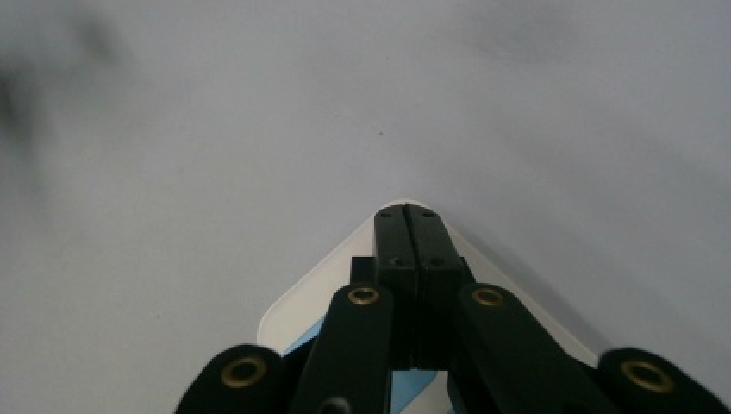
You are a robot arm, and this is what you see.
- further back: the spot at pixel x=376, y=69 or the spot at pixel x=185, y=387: spot at pixel x=376, y=69
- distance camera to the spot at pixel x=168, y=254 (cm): 17.3
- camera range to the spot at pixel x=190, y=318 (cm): 15.7
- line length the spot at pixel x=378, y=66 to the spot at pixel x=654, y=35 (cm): 11.9
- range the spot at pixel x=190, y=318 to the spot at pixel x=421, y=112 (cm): 13.4
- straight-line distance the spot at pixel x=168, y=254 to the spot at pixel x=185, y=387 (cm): 6.0
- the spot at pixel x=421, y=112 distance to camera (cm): 17.0
